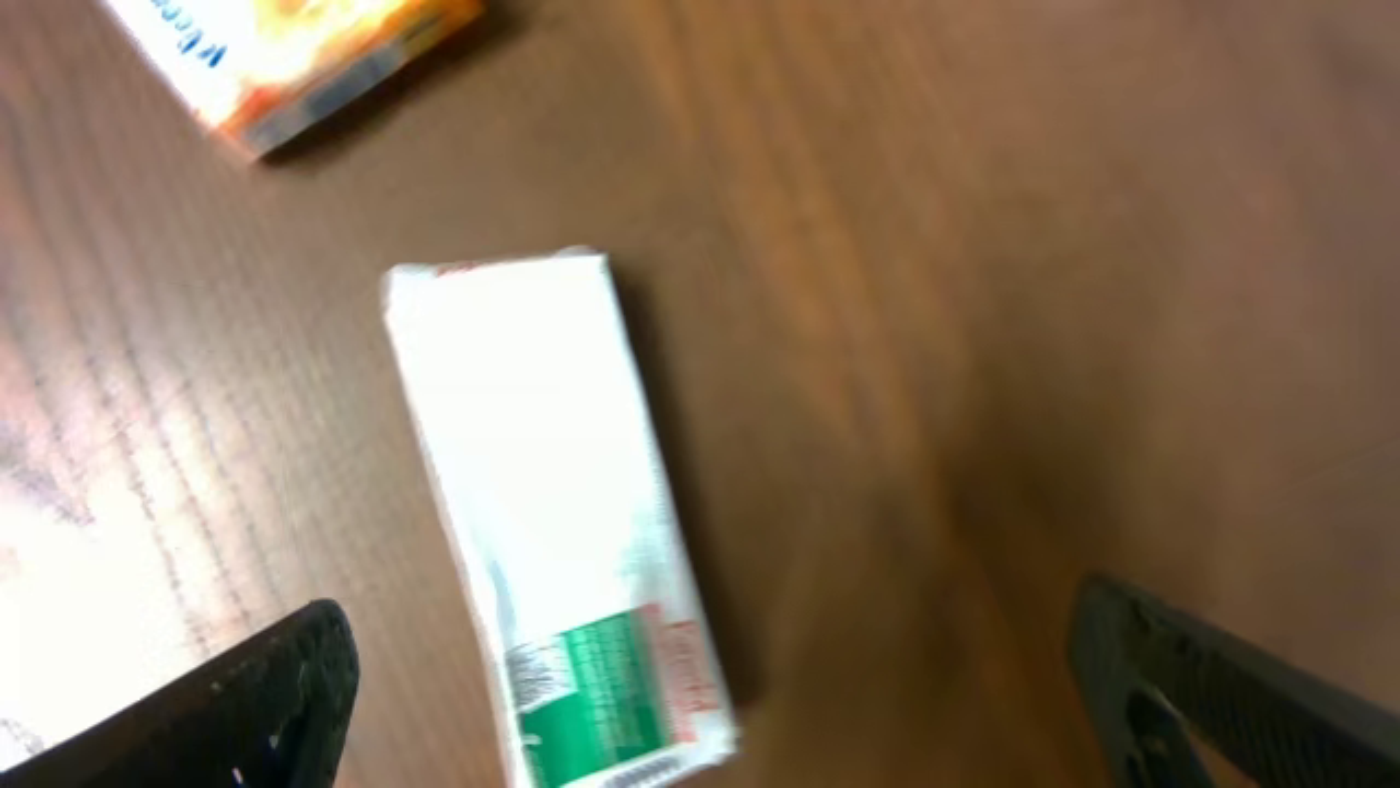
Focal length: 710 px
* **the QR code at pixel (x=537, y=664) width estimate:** 1.3 cm
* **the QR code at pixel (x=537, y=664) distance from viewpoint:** 15.8 cm
